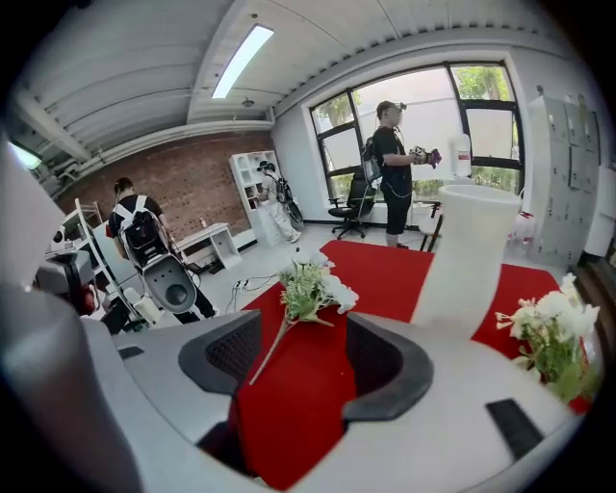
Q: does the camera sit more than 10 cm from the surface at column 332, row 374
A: Yes.
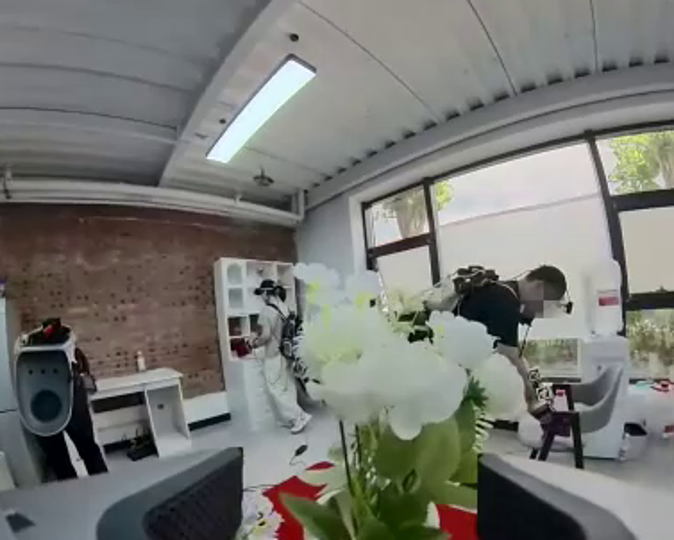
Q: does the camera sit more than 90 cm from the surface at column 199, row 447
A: Yes.
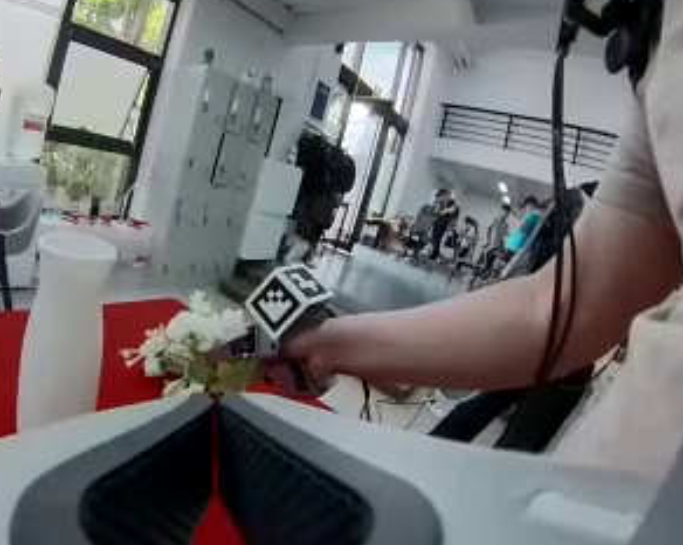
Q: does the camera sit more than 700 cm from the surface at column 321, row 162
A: No.
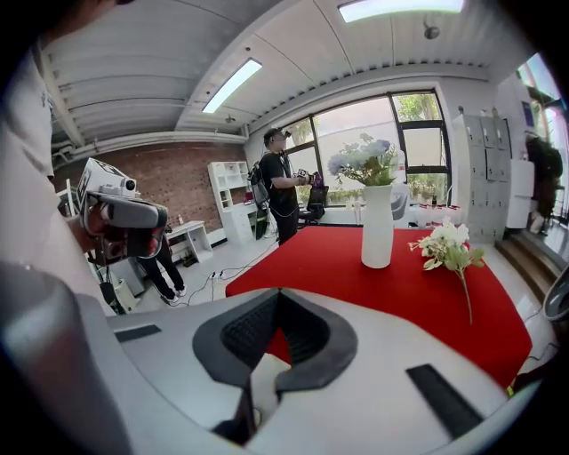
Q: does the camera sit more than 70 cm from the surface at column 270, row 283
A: No.
